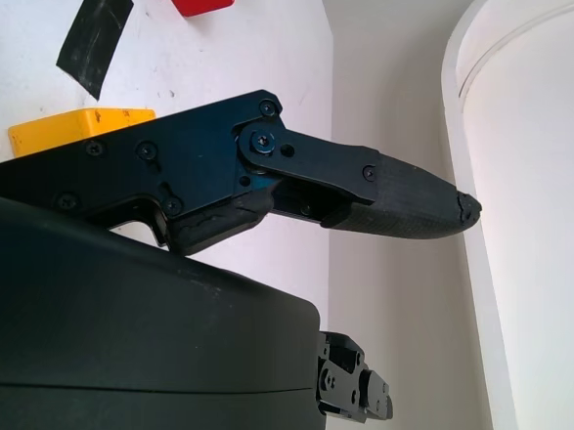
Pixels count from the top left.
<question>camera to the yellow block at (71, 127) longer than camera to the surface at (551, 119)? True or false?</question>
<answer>False</answer>
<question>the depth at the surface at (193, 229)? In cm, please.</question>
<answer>Its depth is about 8.3 centimetres.</answer>
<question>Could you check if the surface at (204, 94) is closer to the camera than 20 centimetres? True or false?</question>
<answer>False</answer>
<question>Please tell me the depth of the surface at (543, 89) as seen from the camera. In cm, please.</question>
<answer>Looks like 97.4 centimetres.</answer>
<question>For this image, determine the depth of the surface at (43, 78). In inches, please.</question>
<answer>About 7.3 inches.</answer>
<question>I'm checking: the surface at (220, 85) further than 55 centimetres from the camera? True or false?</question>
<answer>False</answer>
